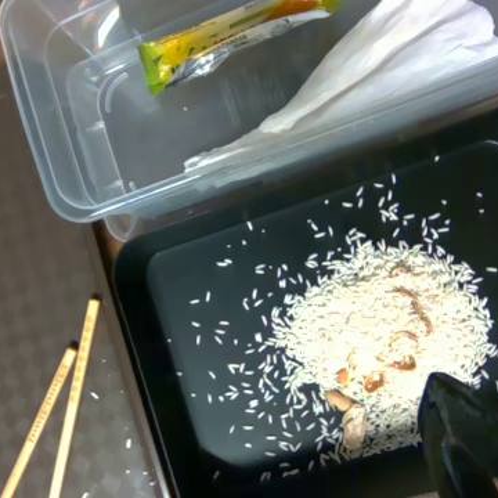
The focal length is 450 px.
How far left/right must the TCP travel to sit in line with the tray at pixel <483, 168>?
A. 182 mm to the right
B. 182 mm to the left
A
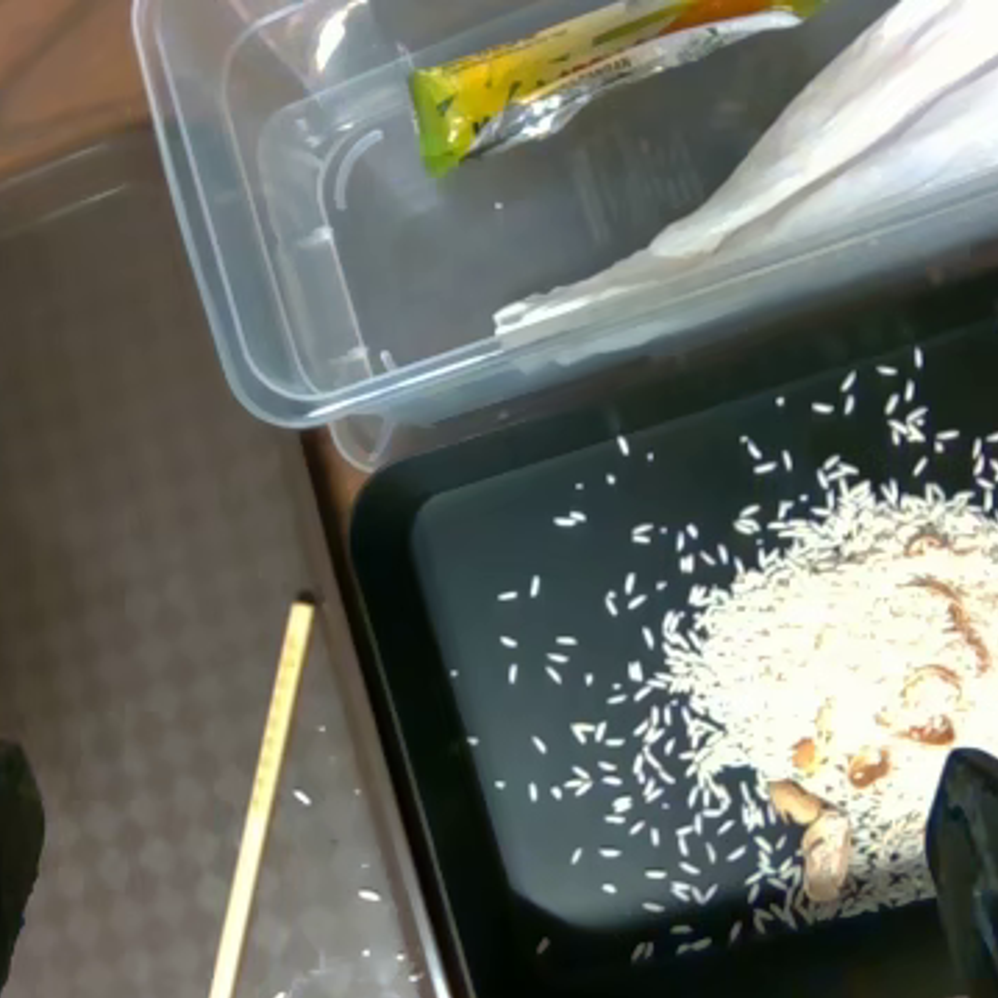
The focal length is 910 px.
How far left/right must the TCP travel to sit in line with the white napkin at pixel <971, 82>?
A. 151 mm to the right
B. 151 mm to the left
A
